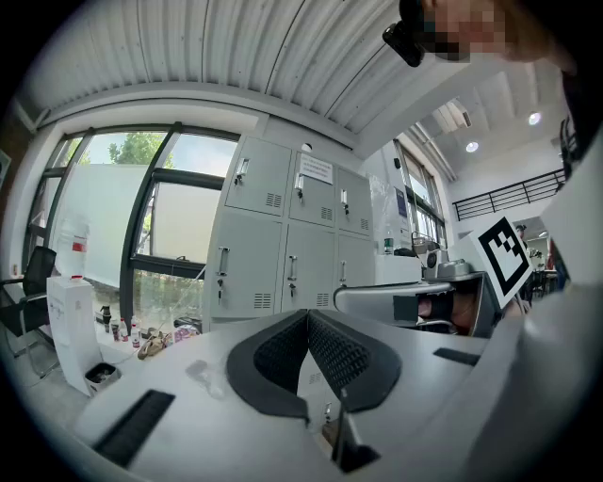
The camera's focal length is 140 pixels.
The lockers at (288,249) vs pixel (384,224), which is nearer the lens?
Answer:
The lockers at (288,249) is in front.
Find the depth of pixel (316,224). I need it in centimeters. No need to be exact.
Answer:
Approximately 72 cm.
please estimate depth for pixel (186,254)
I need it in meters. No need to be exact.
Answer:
About 1.10 m.
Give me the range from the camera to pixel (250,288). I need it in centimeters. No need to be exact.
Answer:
53 cm from the camera.
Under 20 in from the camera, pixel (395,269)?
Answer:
No
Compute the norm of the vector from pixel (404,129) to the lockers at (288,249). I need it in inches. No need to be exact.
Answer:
Roughly 71 in.
